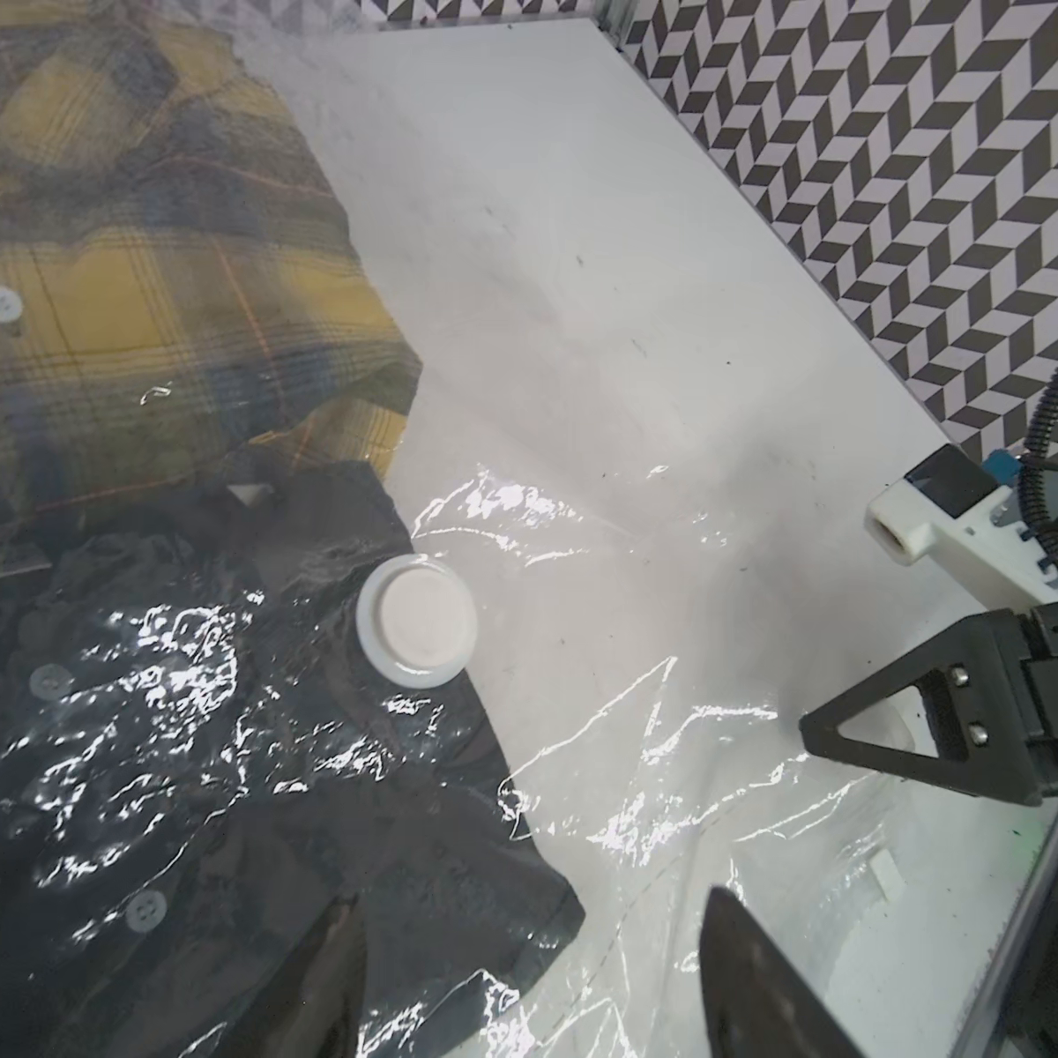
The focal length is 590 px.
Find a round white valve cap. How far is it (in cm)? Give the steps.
Location: (414, 614)
Edges: (416, 555), (416, 688)
Apparent size = 688 - 555 = 133 px
Real size ≈ 5.7 cm
Depth = focal length × real size / apparent size = 590 × 5.7 / 133 = 25.3 cm
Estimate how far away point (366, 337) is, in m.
0.25
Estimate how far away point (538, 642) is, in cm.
29.9
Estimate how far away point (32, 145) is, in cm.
22.4
